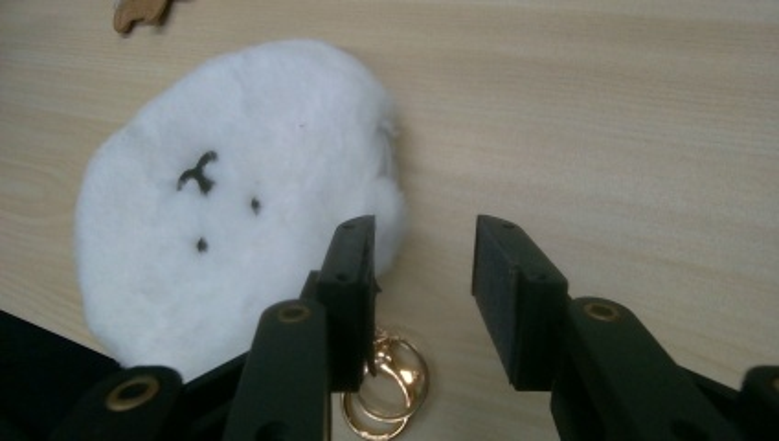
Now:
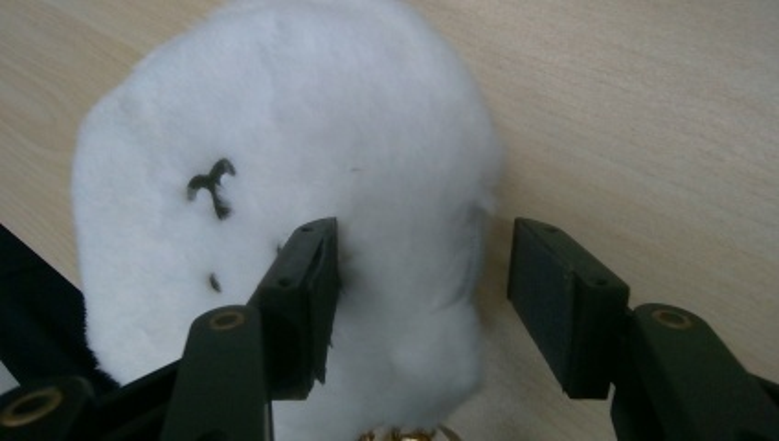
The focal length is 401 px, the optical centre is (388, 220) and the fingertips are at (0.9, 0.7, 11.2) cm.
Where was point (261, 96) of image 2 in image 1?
[234, 98]
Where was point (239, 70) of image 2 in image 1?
[218, 87]
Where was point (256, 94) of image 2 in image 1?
[230, 98]
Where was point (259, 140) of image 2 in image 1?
[234, 127]
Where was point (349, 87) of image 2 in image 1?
[292, 78]
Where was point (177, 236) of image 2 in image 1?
[169, 215]
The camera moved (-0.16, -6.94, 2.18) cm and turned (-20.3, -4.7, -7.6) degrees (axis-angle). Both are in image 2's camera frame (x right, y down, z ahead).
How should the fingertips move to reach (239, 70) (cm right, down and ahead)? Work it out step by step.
Same point in image 1: (218, 87)
Lens distortion: small
With the camera's turn undone = (218, 87) rotated by (20.3, 4.7, 7.6) degrees = (256, -118)
Disparity in y = -118 - 70 = -188 px
Pixels from centre = -118 - 220 = -338 px
Depth = (focal length · move down - pixels from centre · move ahead) / disparity = (401 · (-6.94) - (-338) · 2.18) / (-188) = (-2782.94 - (-736.84)) / (-188) = -2046.1 / (-188) = 10.9 cm
Right of the camera = (x - centre x) · depth / focal length = (239 - 388) · 10.9 / 401 = -4.1 cm
Down from the camera = (y - centre y) · depth / focal length = (70 - 220) · 10.9 / 401 = -4.1 cm
From the fingertips = (right, down, depth) - fingertips = (-4.1, -4.1, 10.9) - (0.9, 0.7, 11.2) = (-5.0, -4.8, -0.3) cm
If I closed now, would that point be between the fingertips? no
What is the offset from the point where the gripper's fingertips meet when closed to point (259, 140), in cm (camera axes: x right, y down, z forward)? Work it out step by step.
Same point in image 1: (234, 127)
Lens distortion: small
With the camera's turn undone = (234, 127) rotated by (20.3, 4.7, 7.6) degrees = (274, -60)
Disparity in y = -60 - 140 = -200 px
Pixels from centre = -60 - 220 = -280 px
Depth = (focal length · move down - pixels from centre · move ahead) / disparity = (401 · (-6.94) - (-280) · 2.18) / (-200) = (-2782.94 - (-610.4)) / (-200) = -2172.54 / (-200) = 10.9 cm
Right of the camera = (x - centre x) · depth / focal length = (259 - 388) · 10.9 / 401 = -3.5 cm
Down from the camera = (y - centre y) · depth / focal length = (140 - 220) · 10.9 / 401 = -2.2 cm
From the fingertips = (right, down, depth) - fingertips = (-3.5, -2.2, 10.9) - (0.9, 0.7, 11.2) = (-4.4, -2.9, -0.3) cm
If I closed now, would that point be between the fingertips? no
